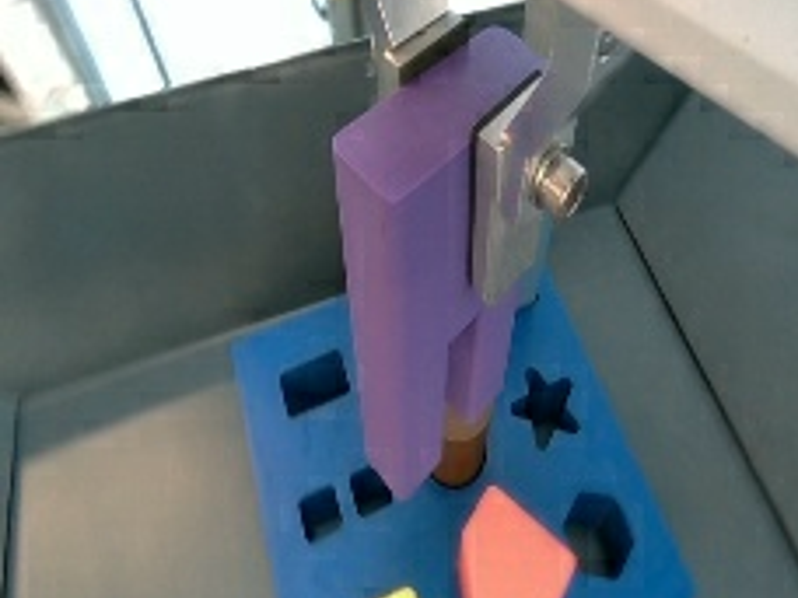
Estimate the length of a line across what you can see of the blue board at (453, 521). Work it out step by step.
Real size ≈ 23.2 cm
Endpoints: (269, 560), (643, 482)
Size in the image = √((643 - 269)² + (560 - 482)²) = 382 px
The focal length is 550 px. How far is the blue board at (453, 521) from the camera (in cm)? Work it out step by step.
Depth = focal length × real size / size in the image = 550 × 23.2 / 382 = 33.4 cm
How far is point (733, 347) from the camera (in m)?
0.416
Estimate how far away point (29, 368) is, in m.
0.401
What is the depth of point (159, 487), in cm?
38.7
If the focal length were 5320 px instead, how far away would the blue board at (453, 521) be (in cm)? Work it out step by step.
Depth = focal length × real size / size in the image = 5320 × 23.2 / 382 = 323.1 cm
